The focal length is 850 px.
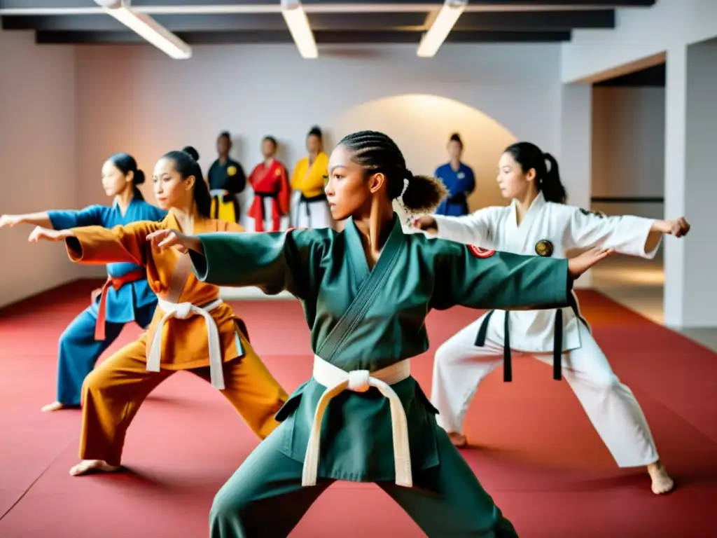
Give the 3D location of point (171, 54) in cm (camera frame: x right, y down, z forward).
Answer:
(-165, -189, 748)

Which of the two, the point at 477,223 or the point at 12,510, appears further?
the point at 477,223

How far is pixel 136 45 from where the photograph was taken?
8492mm

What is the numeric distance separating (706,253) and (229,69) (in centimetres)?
494

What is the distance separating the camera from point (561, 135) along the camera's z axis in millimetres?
8406

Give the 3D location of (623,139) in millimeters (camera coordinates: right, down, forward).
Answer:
(3664, -1795, 11695)

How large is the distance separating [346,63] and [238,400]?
6.21 metres

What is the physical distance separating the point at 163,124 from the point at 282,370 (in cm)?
460

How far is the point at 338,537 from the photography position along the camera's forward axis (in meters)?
2.48

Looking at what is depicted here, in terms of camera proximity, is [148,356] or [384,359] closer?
[384,359]

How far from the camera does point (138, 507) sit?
8.84 feet

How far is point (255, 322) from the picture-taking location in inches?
252

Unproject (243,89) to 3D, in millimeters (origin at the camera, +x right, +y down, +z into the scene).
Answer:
(-1161, -1811, 8531)

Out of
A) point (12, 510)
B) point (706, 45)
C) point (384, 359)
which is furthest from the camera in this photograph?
point (706, 45)

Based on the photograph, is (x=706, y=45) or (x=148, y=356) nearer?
(x=148, y=356)

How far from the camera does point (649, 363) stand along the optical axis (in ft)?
15.8

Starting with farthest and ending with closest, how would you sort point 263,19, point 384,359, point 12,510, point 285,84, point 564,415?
1. point 285,84
2. point 263,19
3. point 564,415
4. point 12,510
5. point 384,359

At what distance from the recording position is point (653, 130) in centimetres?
1169

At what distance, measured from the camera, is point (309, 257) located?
1815mm

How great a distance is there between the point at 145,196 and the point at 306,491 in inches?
292

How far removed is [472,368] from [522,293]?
1435 mm

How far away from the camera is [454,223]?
3014 mm

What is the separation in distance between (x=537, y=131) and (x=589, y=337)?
5.92m
